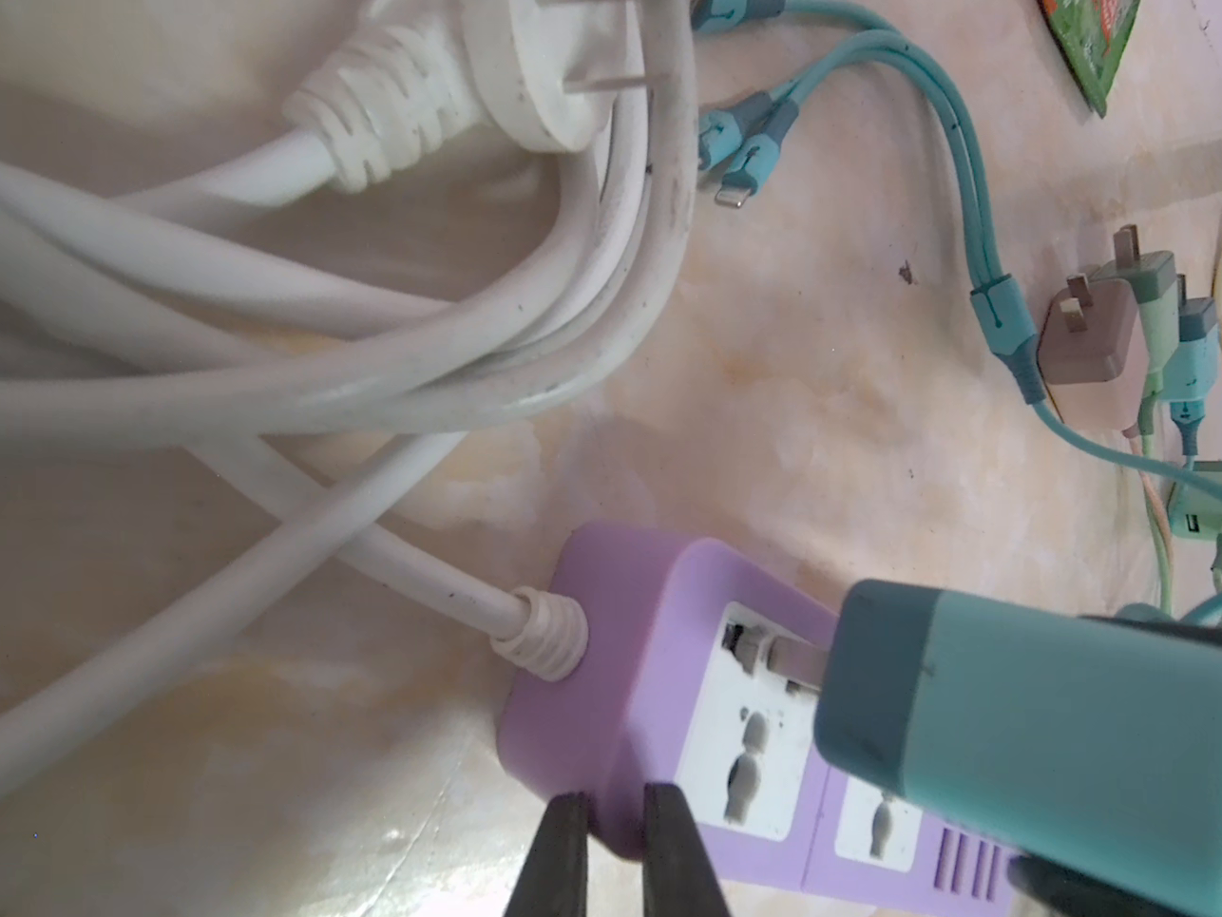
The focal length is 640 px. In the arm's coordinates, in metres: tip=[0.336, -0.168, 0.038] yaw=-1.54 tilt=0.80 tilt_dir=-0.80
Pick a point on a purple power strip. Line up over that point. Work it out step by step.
Purple power strip: pixel (636, 702)
Where the gripper would land: (533, 783)
Error right in the image: about 0.006 m
Error up in the image: about 0.017 m
Image right, in the arm's axes = (cos(yaw), sin(yaw)) = (cos(-1.54), sin(-1.54)) = (0.031, -1.000)
Image up, in the arm's axes = (-sin(yaw), cos(yaw)) = (1.000, 0.031)
Move = error right * image right + error up * image up = 0.006 * (0.031, -1.000) + 0.017 * (1.000, 0.031) = (0.017, -0.005) m
New position = tip + move = (0.336, -0.168) + (0.017, -0.005) = (0.353, -0.173) m
Length of the move = sqrt(0.017^2 + (-0.005)^2) = 0.018 m
Lined up before the move (within 0.02 m)? 0.018 < 0.02, so yes
